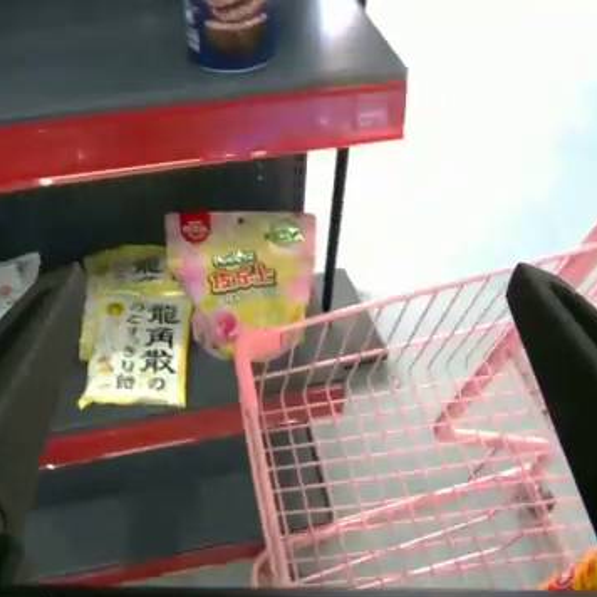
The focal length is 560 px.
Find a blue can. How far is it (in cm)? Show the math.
Pixel: (228, 24)
Edge pixels: (186, 36), (275, 36)
Span in pixels = 275 - 186 = 89 px
Physical span ≈ 6.0 cm
Distance from the camera = focal length × physical span / span in pixels = 560 × 6.0 / 89 = 37.8 cm
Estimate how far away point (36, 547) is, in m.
0.965
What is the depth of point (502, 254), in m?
1.560
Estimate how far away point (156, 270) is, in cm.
81.1
